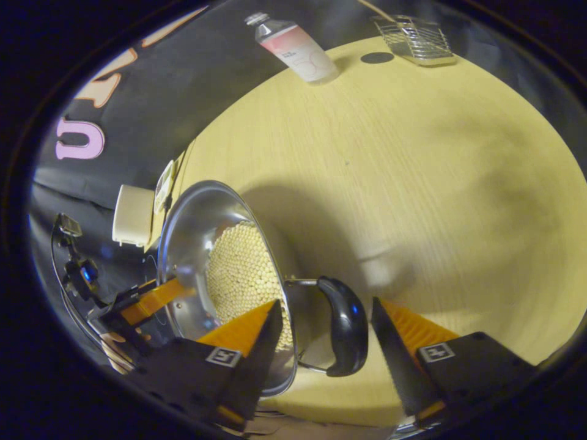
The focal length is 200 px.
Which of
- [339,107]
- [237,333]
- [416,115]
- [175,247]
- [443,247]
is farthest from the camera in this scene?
[175,247]

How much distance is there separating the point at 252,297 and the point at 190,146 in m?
0.533

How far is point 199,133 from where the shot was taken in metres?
0.486

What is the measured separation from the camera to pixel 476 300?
3.57 inches

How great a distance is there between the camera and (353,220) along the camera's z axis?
6.76 inches

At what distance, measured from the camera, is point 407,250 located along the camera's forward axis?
0.453 ft

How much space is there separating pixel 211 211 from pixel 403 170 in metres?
0.234

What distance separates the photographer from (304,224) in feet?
0.665

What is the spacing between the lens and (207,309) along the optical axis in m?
0.272

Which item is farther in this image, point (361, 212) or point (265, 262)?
point (265, 262)

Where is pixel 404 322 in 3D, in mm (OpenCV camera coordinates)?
(64, 71, 88)

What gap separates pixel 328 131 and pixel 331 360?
29.2 cm

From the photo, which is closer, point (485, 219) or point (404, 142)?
point (485, 219)

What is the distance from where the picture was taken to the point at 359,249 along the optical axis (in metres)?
0.163

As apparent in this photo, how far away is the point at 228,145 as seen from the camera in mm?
343

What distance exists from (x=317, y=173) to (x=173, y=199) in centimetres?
45.5

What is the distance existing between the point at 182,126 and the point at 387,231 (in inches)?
23.89

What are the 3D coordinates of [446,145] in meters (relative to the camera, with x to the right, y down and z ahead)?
(0.137, -0.082, 0.127)

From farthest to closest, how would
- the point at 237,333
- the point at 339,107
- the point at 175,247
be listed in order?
the point at 175,247 → the point at 339,107 → the point at 237,333

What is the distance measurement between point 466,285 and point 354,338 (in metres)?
0.106

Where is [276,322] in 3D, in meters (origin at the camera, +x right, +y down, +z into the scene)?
(-0.015, 0.083, 0.123)

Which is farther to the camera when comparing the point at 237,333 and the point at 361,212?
the point at 361,212

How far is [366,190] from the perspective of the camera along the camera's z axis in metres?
0.169
